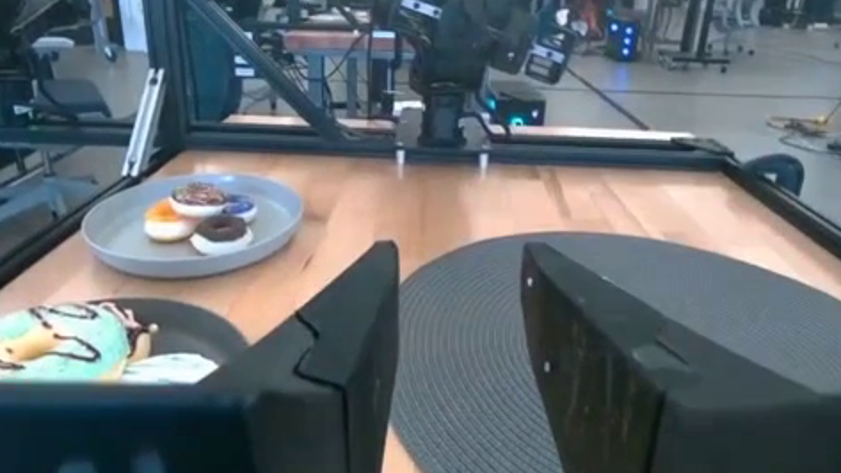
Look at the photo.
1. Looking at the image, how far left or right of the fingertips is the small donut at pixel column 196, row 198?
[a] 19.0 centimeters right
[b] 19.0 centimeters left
[b] 19.0 centimeters left
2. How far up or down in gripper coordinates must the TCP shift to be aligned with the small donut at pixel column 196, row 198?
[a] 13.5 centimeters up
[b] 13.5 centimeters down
[b] 13.5 centimeters down
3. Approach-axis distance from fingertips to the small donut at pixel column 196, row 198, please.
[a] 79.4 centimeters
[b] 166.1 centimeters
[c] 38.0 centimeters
[c] 38.0 centimeters
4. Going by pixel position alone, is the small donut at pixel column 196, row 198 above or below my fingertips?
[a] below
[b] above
[b] above
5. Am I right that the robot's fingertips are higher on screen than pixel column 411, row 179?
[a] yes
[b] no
[b] no
